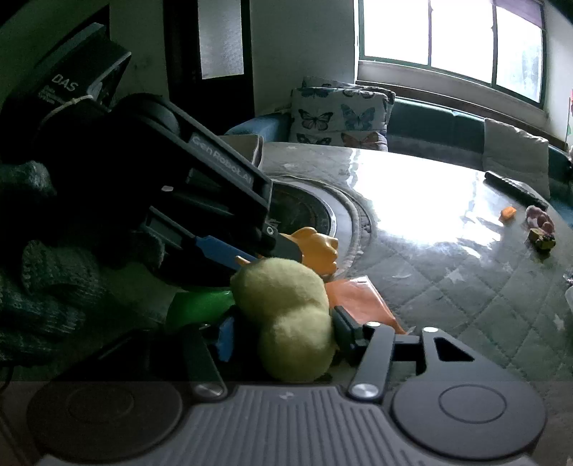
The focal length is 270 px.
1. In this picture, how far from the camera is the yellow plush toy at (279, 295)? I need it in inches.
Its depth is about 4.7 inches.
